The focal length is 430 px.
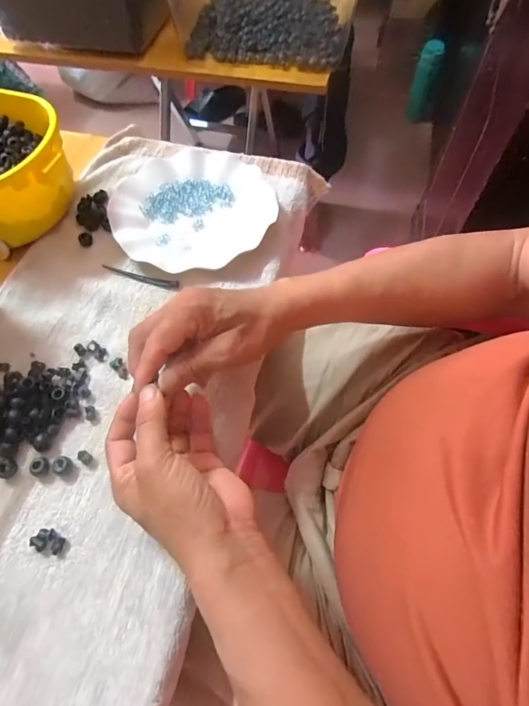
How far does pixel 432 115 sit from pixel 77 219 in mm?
1321

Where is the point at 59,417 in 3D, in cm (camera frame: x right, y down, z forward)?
(-18.3, 5.6, 38.3)

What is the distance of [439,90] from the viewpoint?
4.256ft

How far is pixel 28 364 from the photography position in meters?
0.41

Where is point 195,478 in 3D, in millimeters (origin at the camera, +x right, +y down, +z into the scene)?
(-45, 79, 285)

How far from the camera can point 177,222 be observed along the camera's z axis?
49.4 cm

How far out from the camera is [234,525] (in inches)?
11.67

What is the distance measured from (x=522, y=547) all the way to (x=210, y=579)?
0.17 metres

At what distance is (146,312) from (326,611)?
0.32 meters

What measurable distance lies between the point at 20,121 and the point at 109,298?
0.25 meters

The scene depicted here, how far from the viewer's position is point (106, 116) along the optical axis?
4.787 feet

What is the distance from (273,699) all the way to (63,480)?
221mm

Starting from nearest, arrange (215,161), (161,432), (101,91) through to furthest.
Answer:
(161,432) < (215,161) < (101,91)

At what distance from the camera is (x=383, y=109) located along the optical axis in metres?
1.38

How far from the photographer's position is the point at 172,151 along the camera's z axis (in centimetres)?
55.7

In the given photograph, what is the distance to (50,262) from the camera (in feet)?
1.56

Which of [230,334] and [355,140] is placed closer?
[230,334]

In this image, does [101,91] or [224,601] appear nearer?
[224,601]

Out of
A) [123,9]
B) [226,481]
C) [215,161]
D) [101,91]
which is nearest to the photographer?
[226,481]

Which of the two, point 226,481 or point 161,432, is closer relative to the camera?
point 161,432

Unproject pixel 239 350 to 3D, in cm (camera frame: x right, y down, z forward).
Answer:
(-2.0, -0.4, 32.6)

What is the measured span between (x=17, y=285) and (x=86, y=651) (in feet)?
1.13

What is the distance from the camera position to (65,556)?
13.35 inches
